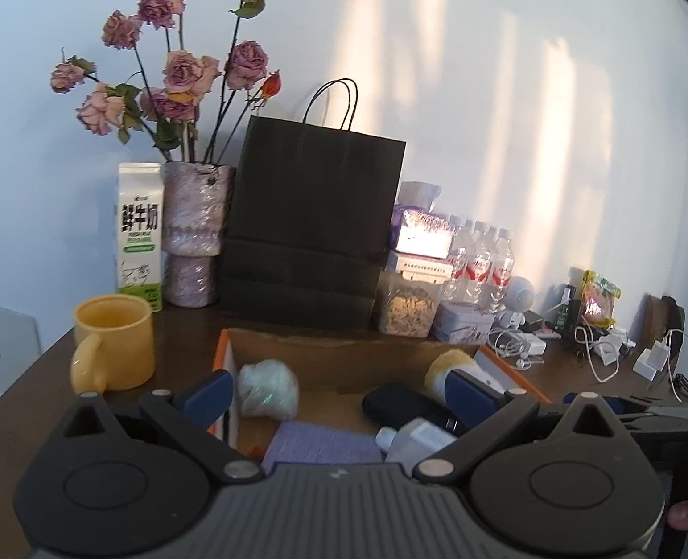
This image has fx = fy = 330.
- How far from the camera would you say point (446, 45) is? A rough figure will do. Say it as you would aloud.
- five hundred fifty-five millimetres
- How far from the camera would you say point (497, 123) is? A rough figure will do. Say it as you would aloud.
- six hundred twenty millimetres
- How far from the camera would you say point (436, 145) is? A rough figure will do. Say it as you would aloud.
- six hundred nineteen millimetres
- How far from the camera would you say point (77, 141) is? A rough figure will do. Say it as you would aloud.
- four hundred ninety-six millimetres
- How far from the camera would you say point (454, 38) is? A rough figure will do. Say it as you would aloud.
- five hundred fifty-one millimetres
